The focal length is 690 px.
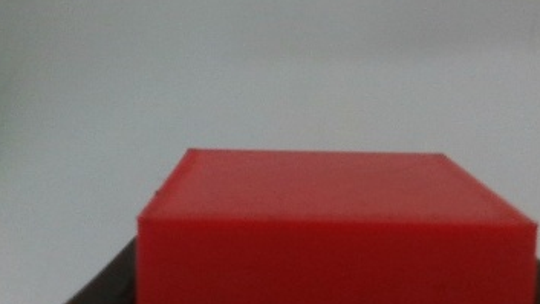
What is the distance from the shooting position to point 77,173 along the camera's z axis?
0.679 ft

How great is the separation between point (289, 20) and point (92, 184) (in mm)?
76

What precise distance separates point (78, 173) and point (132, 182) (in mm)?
16

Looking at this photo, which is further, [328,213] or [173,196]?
[173,196]

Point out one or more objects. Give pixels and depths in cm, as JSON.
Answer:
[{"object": "cube", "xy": [335, 272], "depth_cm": 8.5}]

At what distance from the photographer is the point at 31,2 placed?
20.1cm

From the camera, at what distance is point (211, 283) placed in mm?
86

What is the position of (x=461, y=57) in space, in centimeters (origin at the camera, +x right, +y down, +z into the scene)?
(5.6, -2.8, 20.0)

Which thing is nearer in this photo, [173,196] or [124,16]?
[173,196]

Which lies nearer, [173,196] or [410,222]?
[410,222]

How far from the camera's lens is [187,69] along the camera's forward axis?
202 millimetres

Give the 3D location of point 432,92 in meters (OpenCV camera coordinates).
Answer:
(0.047, -0.017, 0.201)

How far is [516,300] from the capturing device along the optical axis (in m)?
0.097

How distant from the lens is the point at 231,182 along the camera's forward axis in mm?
117

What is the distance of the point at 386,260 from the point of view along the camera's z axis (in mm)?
86

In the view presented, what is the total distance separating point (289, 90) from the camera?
202mm

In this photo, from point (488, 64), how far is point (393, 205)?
11.6 cm

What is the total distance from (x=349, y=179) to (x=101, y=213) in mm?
110
